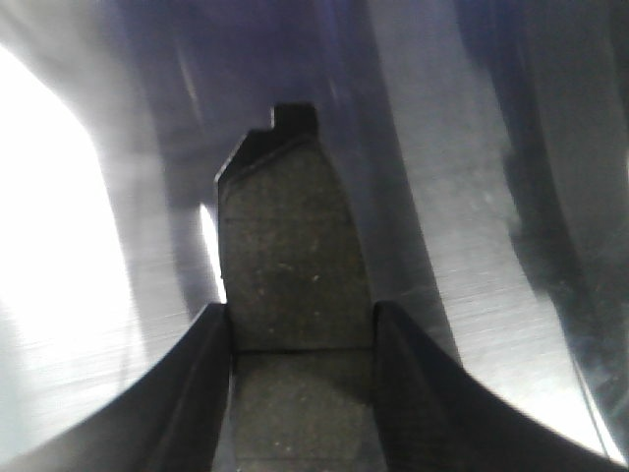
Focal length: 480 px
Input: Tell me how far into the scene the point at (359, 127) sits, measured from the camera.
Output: 27.2 cm.
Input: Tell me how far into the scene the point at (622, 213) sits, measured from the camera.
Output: 26.6 cm.
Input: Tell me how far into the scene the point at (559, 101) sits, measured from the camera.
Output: 26.9 cm.
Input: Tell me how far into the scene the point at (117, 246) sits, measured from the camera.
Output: 27.9 cm.
